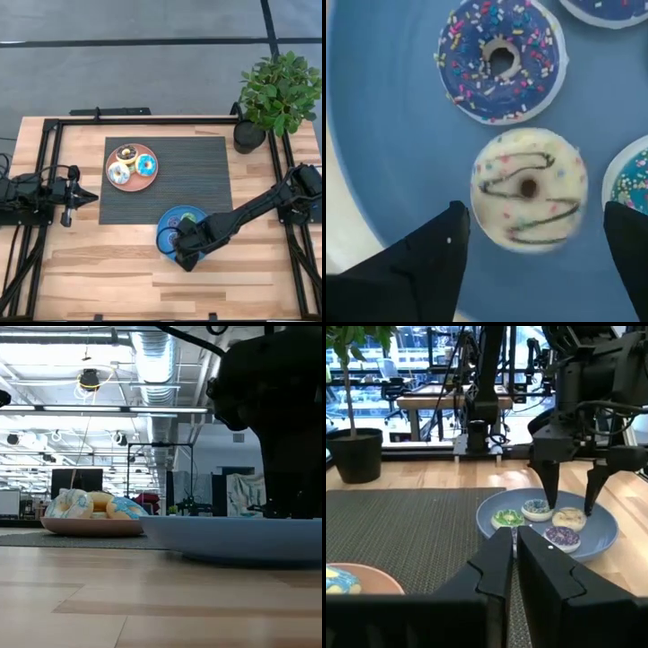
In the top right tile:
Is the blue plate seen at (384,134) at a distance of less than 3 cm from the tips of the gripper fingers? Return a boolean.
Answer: False
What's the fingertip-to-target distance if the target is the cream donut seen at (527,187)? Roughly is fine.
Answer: That's about 1 cm.
